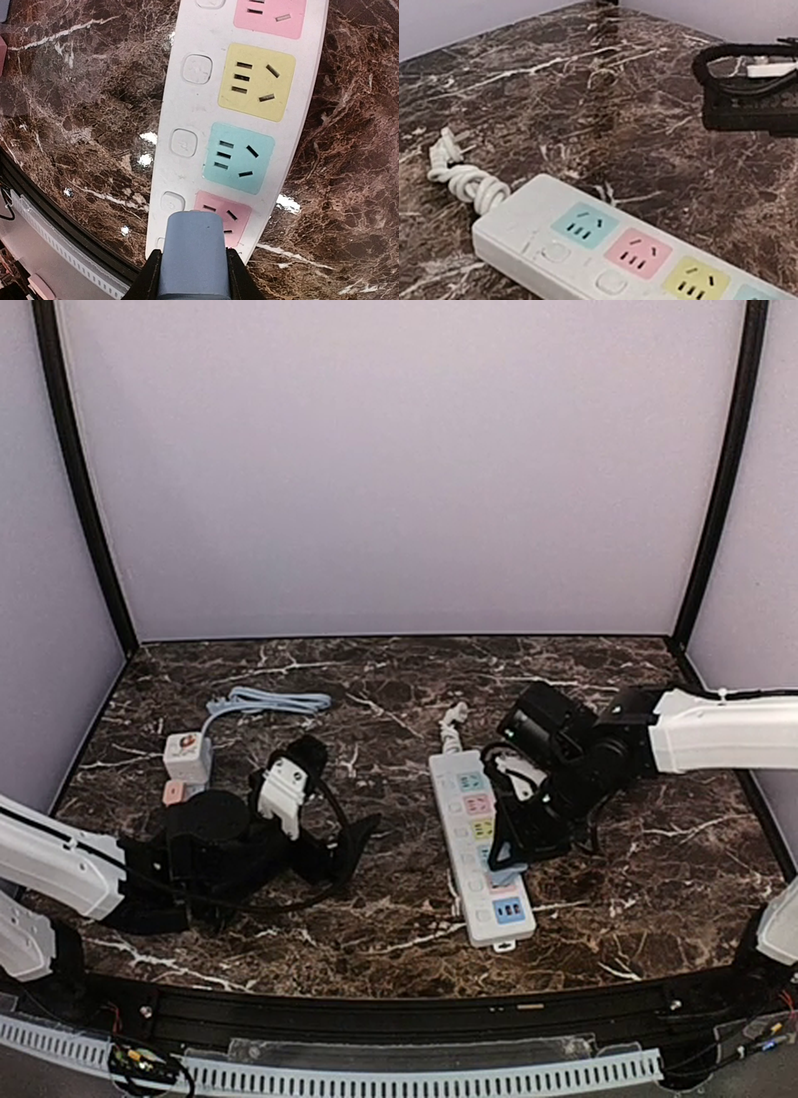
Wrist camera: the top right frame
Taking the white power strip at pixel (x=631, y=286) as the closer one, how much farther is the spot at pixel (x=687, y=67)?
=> Around 33.2 centimeters
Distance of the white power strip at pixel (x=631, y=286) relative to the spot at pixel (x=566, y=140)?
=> Around 20.5 centimeters
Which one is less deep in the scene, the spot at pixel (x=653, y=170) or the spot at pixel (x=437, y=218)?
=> The spot at pixel (x=437, y=218)
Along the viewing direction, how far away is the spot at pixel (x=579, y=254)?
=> Around 30.2 centimeters
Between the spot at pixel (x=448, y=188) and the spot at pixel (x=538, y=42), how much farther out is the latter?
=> Around 26.2 centimeters
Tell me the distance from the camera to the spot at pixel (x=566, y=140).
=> Around 46.2 centimeters
